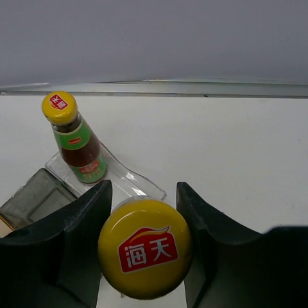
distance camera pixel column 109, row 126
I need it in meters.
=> roughly 0.453 meters
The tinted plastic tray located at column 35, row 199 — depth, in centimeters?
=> roughly 37.5 centimeters
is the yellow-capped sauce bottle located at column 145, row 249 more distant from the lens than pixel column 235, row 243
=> yes
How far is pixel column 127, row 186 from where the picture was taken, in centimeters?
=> roughly 40.9 centimeters
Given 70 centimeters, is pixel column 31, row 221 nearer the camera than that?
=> yes
